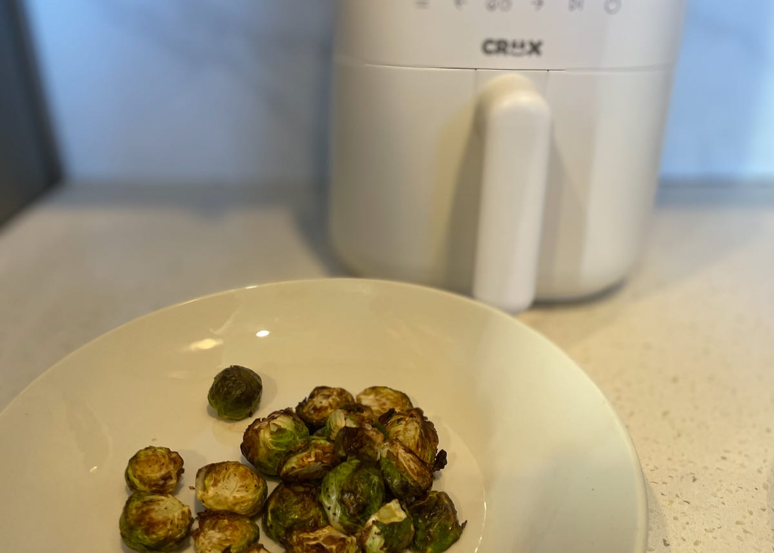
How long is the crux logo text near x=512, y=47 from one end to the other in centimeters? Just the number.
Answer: 3.4
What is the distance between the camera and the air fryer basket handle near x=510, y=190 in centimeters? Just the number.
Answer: 52.2
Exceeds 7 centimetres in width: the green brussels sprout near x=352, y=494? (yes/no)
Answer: No.
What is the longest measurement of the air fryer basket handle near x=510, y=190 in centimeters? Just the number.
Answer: 13.2
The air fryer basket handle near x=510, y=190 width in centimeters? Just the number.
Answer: 3.4
